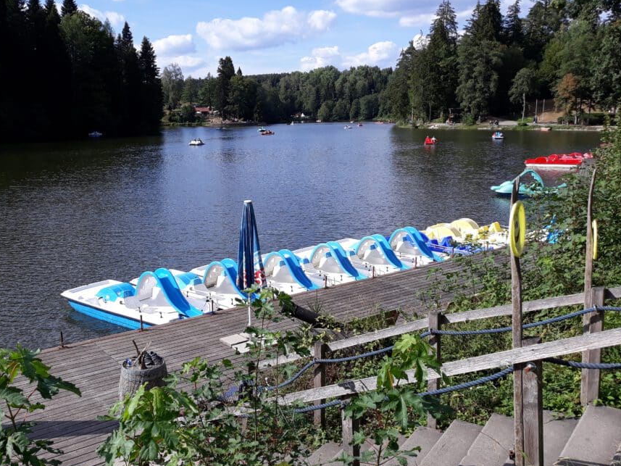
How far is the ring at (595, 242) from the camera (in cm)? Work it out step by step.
Edges: (594, 219), (595, 259)
Real size ≈ 28.1 cm
Apparent size = √((595 - 594)² + (259 - 219)²) = 40 px
Focal length ≈ 580 px
Distance = focal length × real size / apparent size = 580 × 28.1 / 40 = 407.4 cm
